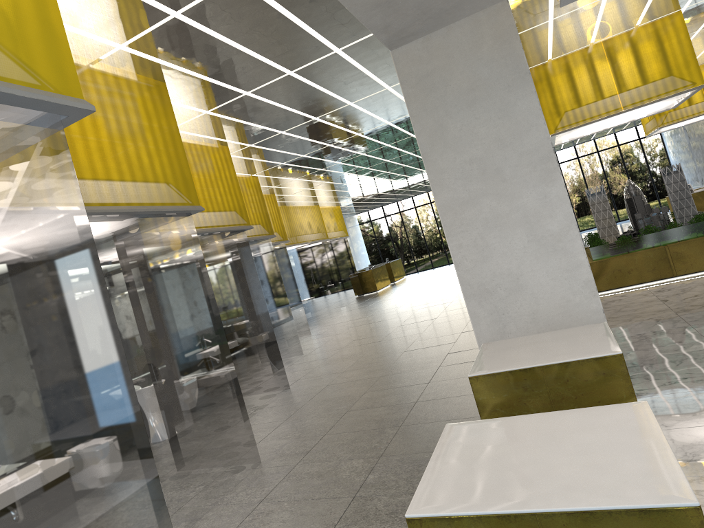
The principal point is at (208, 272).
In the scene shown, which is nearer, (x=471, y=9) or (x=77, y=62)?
(x=77, y=62)

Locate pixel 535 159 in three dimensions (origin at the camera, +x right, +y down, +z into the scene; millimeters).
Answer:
(4420, -1538, 7933)

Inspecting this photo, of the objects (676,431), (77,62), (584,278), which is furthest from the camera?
(584,278)

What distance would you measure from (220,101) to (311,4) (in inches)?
122

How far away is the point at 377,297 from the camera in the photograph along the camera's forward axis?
3339 cm

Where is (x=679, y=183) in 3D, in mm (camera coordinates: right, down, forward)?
(12551, -2375, 15652)

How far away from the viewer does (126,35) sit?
7128 millimetres

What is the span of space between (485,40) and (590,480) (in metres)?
6.90

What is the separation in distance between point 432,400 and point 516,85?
4879mm

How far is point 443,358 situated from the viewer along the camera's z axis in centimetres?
1239

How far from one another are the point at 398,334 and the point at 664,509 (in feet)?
50.2

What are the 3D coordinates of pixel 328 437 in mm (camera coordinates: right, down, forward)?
(1829, 2532, 9022)

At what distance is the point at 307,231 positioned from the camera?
30576mm

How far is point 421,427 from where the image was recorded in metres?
8.26

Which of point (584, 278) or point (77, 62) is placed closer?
point (77, 62)

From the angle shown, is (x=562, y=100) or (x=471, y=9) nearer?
(x=471, y=9)

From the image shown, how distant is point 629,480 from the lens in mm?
2879

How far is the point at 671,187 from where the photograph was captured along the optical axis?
15.7 meters

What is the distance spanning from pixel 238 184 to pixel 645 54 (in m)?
9.78

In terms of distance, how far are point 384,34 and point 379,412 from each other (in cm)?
578

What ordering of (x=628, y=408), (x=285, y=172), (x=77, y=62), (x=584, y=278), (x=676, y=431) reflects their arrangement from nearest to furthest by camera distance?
(x=628, y=408), (x=676, y=431), (x=77, y=62), (x=584, y=278), (x=285, y=172)

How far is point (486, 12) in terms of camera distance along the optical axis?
8.04 metres

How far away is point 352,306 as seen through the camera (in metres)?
31.5
